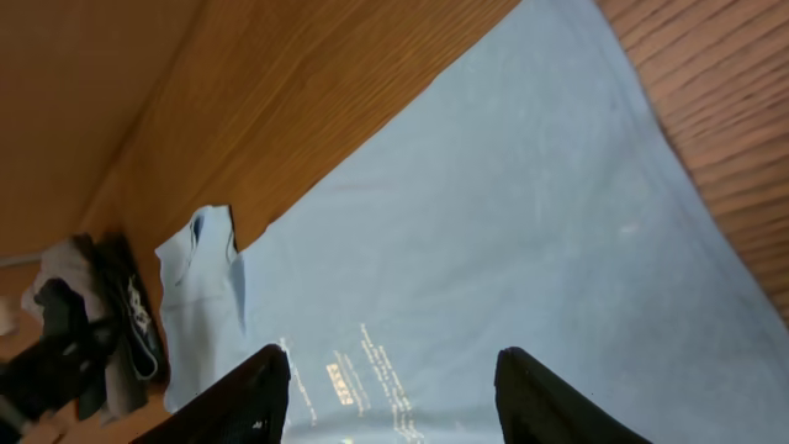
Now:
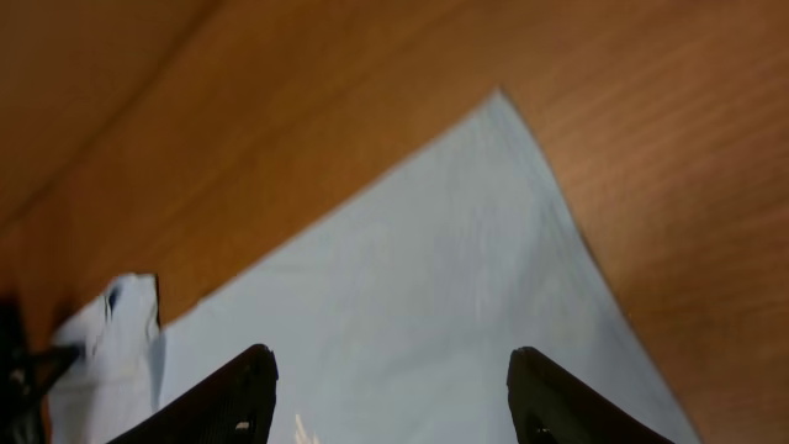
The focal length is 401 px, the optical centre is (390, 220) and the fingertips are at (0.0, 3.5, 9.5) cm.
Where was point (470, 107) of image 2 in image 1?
out of view
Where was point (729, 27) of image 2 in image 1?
out of view
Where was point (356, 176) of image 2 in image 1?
[406, 84]
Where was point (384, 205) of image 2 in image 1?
[435, 111]
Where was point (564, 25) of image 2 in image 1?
out of view
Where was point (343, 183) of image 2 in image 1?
[392, 93]
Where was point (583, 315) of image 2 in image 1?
[658, 210]
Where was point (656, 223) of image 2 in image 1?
[757, 98]
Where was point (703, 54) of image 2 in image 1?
out of view
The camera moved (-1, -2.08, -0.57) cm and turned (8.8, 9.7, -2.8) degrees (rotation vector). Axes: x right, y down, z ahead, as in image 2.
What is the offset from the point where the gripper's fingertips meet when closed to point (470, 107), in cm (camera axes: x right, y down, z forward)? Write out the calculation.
In image 1: out of view, so can't triangulate
Depth by eye ≈ 27.7 cm
Right of the camera = (x − centre x) × depth ÷ focal length = (470 − 390) × 27.7 ÷ 401 = 5.5 cm
Down from the camera = (y − centre y) × depth ÷ focal length = (107 − 220) × 27.7 ÷ 401 = -7.8 cm
From the fingertips = (right, down, depth) − fingertips = (5.5, -7.8, 27.7) − (0.0, 3.5, 9.5) = (5.5, -11.3, 18.2) cm
Would the fingertips close on that exact spot? no
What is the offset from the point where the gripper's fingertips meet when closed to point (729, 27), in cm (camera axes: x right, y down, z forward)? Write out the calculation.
In image 1: out of view, so can't triangulate
Depth by eye ≈ 21.2 cm
Right of the camera ≈ 18.1 cm
Down from the camera ≈ -10.3 cm
From the fingertips = (right, down, depth) − fingertips = (18.1, -10.3, 21.2) − (0.0, 3.5, 9.5) = (18.1, -13.8, 11.7) cm
Would the fingertips close on that exact spot? no
